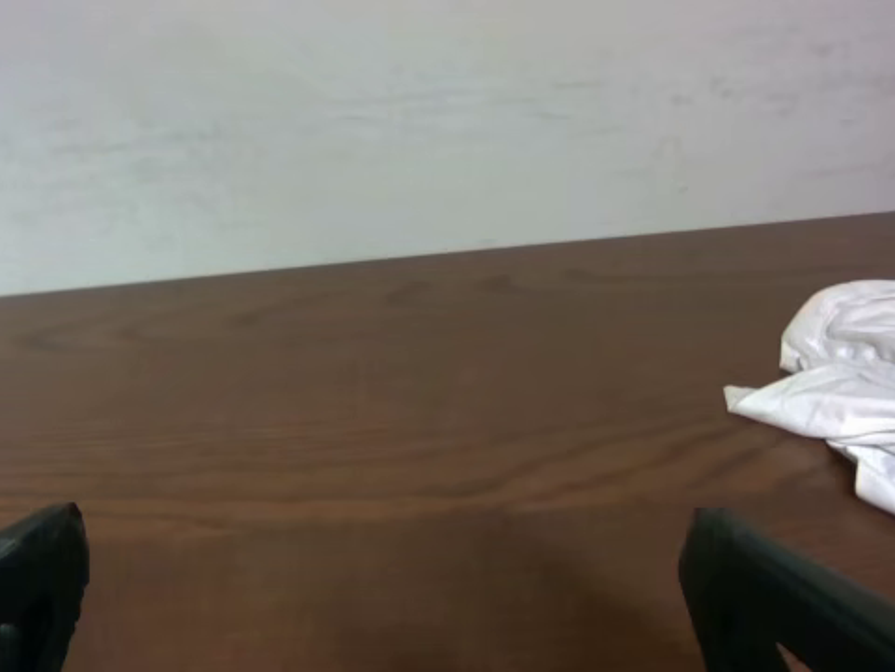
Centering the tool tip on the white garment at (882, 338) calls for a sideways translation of 30.8cm right.
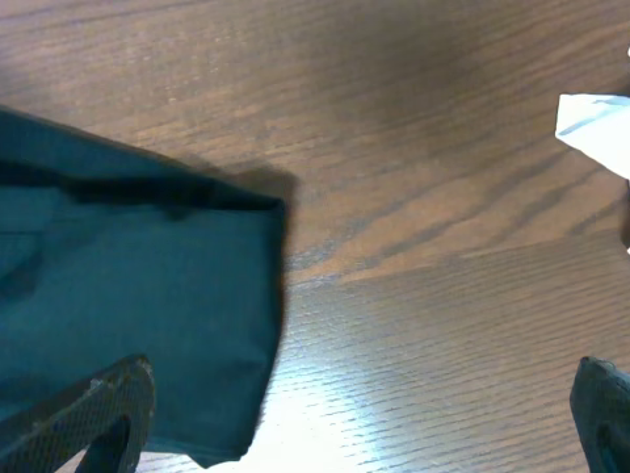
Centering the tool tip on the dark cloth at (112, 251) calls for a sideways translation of 14.3cm left.
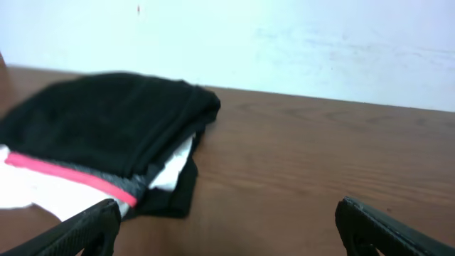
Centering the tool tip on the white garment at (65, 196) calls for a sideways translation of 16.3cm left.
